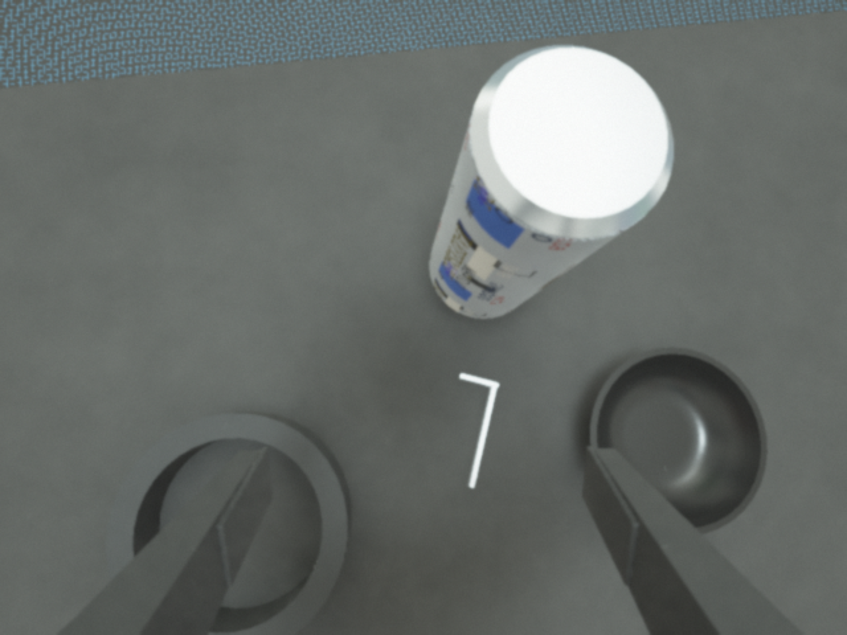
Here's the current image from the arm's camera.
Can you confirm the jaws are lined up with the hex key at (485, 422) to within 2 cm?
No.
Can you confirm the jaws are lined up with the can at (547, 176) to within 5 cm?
No.
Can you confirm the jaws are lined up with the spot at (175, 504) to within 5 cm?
No.
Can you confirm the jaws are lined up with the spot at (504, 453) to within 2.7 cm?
No.
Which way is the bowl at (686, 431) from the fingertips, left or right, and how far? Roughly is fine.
Right 13 cm.
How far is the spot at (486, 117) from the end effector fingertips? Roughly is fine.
9 cm.
